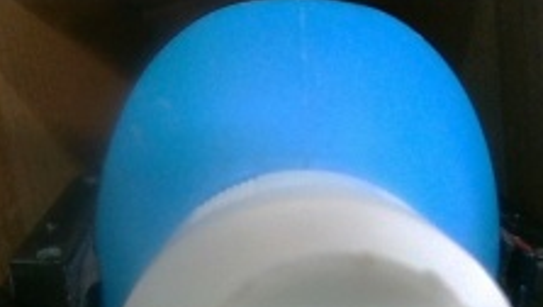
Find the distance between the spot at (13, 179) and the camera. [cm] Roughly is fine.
It's about 8 cm away.
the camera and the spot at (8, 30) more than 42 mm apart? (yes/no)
yes
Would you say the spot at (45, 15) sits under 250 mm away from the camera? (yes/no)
yes
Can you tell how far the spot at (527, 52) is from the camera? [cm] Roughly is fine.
Depth: 9 cm.
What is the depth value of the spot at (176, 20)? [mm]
The spot at (176, 20) sits about 223 mm away.
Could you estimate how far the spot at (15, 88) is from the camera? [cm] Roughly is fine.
It's 10 cm away.
